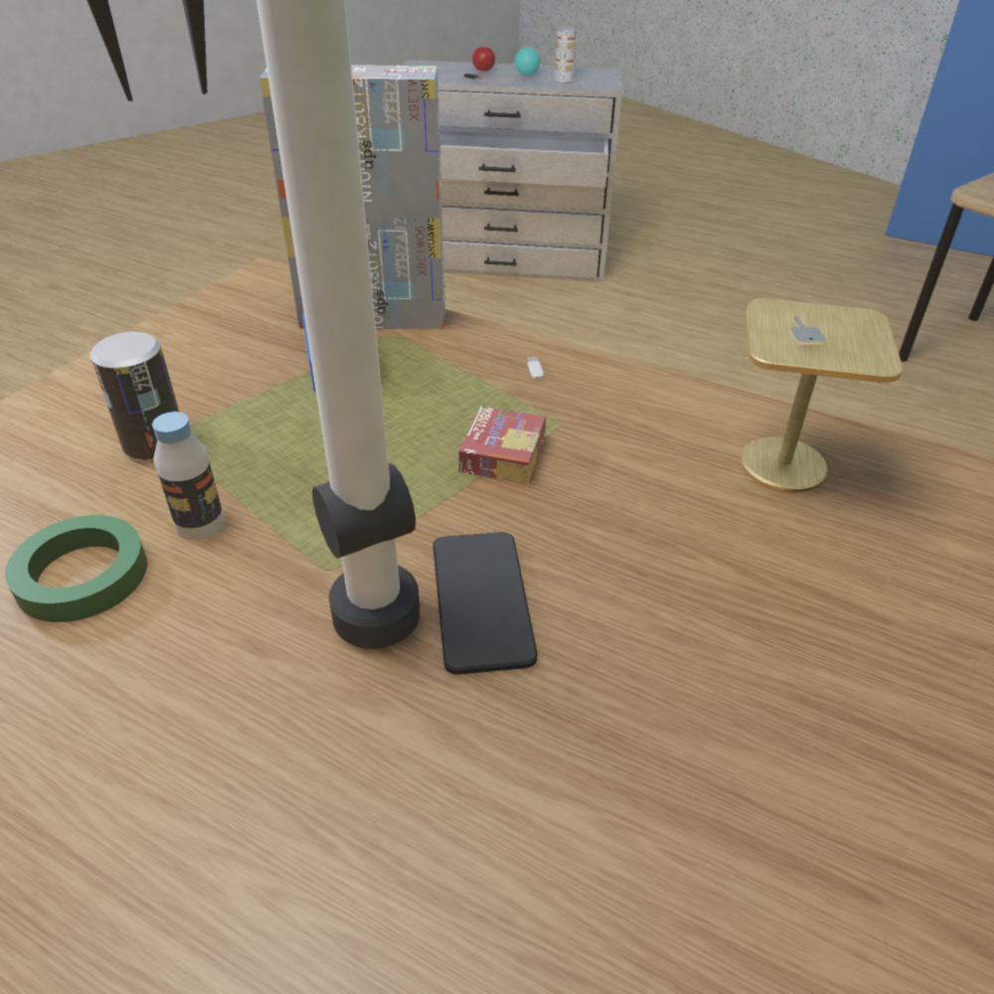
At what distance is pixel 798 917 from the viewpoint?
1.761 ft

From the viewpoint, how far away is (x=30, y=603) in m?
0.709

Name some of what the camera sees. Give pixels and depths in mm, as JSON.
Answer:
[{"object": "key", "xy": [806, 334], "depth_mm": 786}, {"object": "bottle", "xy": [186, 478], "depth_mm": 754}]

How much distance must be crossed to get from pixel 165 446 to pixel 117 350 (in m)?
0.157

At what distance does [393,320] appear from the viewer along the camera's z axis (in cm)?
110.6

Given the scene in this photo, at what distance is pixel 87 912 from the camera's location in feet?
1.755

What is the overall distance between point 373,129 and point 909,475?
2.293 feet

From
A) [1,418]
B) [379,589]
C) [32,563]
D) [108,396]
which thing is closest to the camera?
[379,589]

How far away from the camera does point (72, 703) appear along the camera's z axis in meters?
0.657

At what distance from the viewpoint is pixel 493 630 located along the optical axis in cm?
70.7

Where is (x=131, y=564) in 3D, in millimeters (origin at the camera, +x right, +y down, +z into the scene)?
(-322, 59, 740)

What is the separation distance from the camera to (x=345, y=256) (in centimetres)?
49.5

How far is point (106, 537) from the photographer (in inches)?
30.70

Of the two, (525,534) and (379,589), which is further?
(525,534)

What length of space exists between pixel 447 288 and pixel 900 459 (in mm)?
1897

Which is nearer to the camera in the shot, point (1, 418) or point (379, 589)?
point (379, 589)

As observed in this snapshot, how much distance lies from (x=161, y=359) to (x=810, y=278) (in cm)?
234.4

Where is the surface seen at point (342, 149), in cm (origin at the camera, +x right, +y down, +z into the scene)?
(-8.4, -19.0, 45.9)
